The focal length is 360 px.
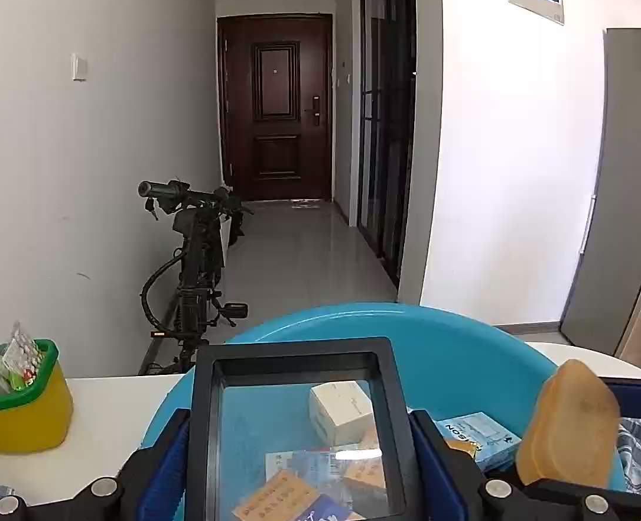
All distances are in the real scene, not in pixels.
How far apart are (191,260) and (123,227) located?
1.911 feet

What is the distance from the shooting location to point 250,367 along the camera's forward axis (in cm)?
12.1

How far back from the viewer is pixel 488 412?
304 mm

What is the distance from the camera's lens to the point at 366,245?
2.97m

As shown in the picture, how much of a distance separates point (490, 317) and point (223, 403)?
1856 millimetres

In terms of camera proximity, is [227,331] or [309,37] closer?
[227,331]

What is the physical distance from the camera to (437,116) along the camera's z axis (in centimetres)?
135.0

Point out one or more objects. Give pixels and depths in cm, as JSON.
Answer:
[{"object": "blue basin", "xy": [449, 335], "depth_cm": 33.5}, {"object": "black-framed magnifier", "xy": [299, 444], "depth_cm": 10.6}]

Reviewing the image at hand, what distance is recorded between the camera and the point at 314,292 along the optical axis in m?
2.23

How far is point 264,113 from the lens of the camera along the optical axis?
374.4 centimetres

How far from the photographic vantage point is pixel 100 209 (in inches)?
44.19

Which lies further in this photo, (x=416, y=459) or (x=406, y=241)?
(x=406, y=241)

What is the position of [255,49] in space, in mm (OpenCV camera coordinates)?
(-658, -2331, 3451)

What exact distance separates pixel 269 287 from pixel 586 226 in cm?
192.1

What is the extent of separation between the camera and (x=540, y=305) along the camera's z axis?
171.7cm

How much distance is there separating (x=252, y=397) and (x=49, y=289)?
0.97 meters

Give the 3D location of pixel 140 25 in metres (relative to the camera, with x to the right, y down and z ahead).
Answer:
(-0.813, -1.165, 1.310)

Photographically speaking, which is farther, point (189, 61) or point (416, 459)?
point (189, 61)
